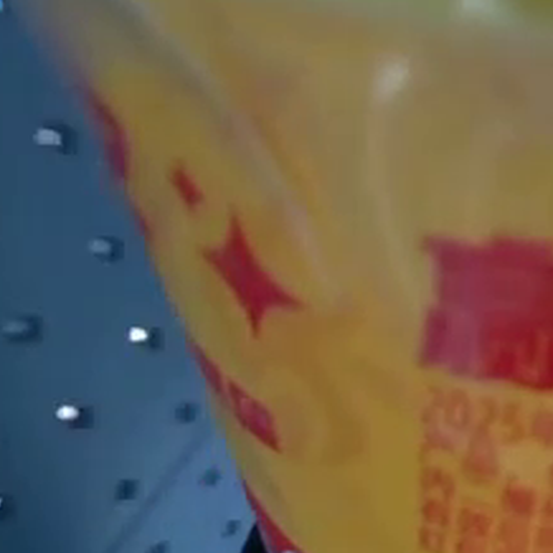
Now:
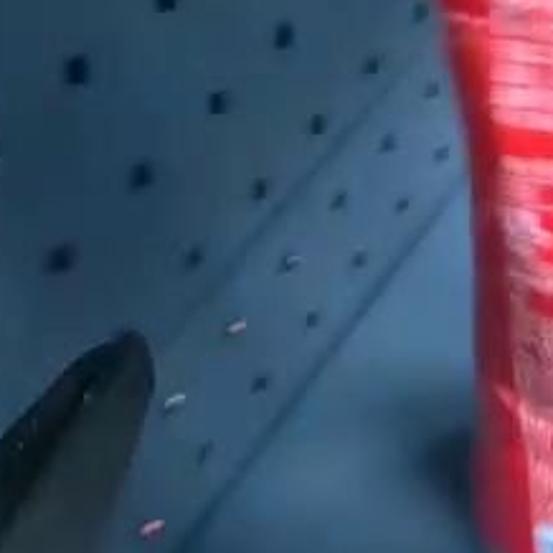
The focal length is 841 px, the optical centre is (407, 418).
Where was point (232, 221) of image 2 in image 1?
[95, 528]
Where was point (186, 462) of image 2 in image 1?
out of view
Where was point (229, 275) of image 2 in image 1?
out of view
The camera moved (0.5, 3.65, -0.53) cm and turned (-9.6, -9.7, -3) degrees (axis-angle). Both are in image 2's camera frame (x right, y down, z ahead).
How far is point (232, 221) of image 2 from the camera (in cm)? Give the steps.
In image 1: (95, 528)
Lens distortion: small
With the camera's turn undone = (95, 528) rotated by (9.6, 9.7, 3) degrees = (249, 372)
Disparity in y = 372 - 221 = 151 px
Pixels from centre = 372 - 418 = -46 px
Depth = (focal length * move down - pixels from centre * move ahead) / disparity = (841 * 3.65 - (-46) * (-0.53)) / 151 = (3069.65 - 24.38) / 151 = 3045.27 / 151 = 20.2 cm
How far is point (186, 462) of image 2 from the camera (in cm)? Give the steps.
In image 1: out of view, so can't triangulate
Depth by eye ~ 22.0 cm
